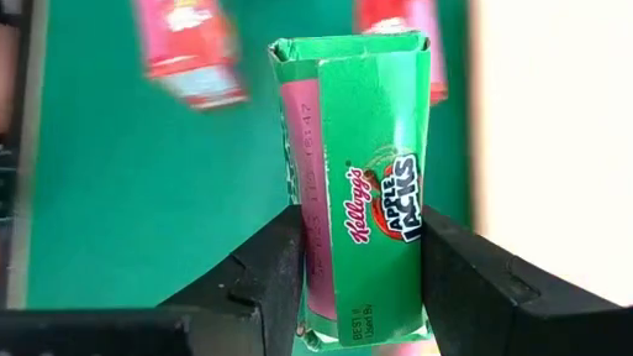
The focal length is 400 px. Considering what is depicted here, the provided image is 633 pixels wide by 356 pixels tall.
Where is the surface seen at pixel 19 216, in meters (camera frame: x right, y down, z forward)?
(-0.263, 0.034, 0.364)

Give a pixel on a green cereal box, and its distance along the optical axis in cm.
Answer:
(363, 203), 9.0 cm

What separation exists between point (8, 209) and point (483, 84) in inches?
16.19

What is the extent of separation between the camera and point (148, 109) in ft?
1.203

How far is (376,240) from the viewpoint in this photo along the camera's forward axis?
9.2 cm

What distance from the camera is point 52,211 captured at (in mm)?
364

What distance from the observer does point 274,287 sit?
67mm

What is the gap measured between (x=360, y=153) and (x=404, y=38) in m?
0.027

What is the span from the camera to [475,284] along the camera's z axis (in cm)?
7.1

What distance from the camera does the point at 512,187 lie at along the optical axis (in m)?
0.316

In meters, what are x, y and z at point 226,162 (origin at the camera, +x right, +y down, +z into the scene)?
(-0.080, -0.014, 0.364)

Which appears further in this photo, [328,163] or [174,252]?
[174,252]

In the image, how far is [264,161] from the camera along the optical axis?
36.3 cm

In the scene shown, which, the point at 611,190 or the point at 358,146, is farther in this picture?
the point at 611,190

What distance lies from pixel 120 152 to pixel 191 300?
34.6cm

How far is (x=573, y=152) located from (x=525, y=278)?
0.305 m

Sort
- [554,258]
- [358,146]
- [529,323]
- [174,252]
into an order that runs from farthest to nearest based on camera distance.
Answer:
1. [174,252]
2. [554,258]
3. [358,146]
4. [529,323]

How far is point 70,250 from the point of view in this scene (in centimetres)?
36.3
